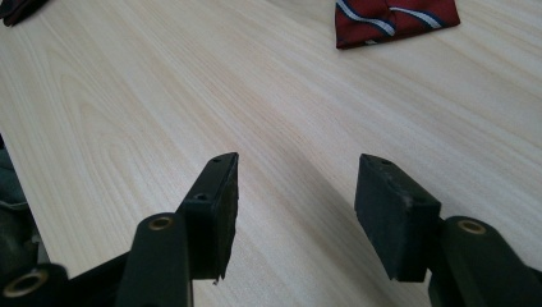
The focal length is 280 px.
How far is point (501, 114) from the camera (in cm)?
12.7
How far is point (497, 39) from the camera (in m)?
0.138
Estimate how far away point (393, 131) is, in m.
0.139
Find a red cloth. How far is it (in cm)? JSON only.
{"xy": [373, 22], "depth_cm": 15.3}
